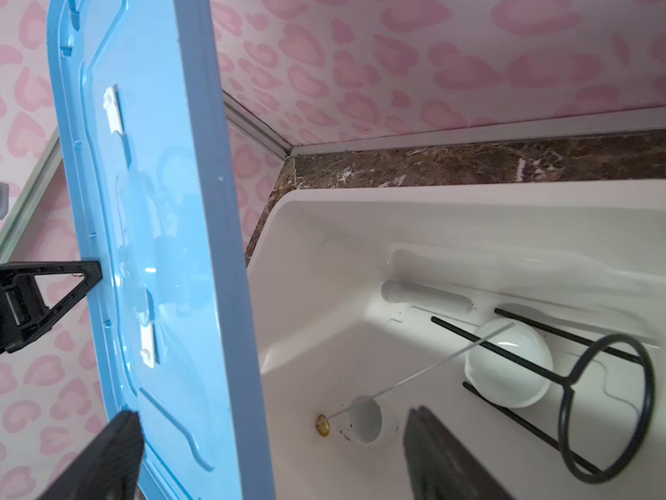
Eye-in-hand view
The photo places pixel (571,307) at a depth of 0.315 metres.
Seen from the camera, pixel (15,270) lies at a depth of 0.259 metres.
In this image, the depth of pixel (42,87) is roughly 0.516 metres.
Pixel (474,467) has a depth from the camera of 0.080 metres.
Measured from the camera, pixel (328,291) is 0.427 metres away.
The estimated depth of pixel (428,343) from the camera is 0.408 metres.
